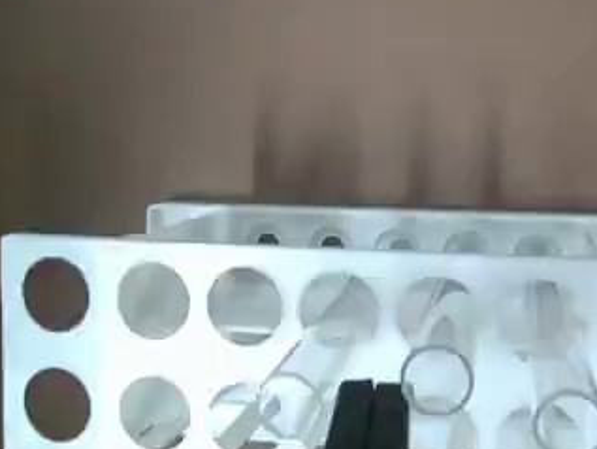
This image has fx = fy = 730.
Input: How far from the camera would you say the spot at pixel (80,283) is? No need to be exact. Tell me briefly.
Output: Looks like 273 millimetres.
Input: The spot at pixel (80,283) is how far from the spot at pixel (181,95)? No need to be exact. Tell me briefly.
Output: ~90 millimetres
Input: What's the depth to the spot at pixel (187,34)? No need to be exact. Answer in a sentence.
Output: I'd say 312 millimetres.
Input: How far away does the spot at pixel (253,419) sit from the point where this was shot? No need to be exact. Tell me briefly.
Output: Roughly 220 millimetres from the viewpoint.
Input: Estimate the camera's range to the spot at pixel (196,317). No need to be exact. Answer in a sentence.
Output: It's roughly 222 millimetres from the lens.
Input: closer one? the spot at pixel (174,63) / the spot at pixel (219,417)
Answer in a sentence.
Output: The nearer one is the spot at pixel (219,417).
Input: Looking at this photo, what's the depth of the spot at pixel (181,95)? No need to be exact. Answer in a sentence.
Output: It's 316 millimetres away.
